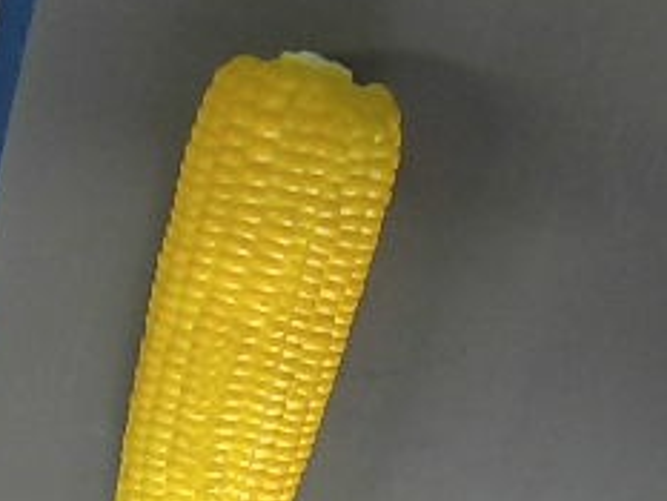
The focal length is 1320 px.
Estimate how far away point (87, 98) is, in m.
0.35
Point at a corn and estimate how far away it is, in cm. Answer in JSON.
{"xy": [296, 144], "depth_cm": 30.4}
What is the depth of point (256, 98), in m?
0.31
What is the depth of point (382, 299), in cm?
35.2
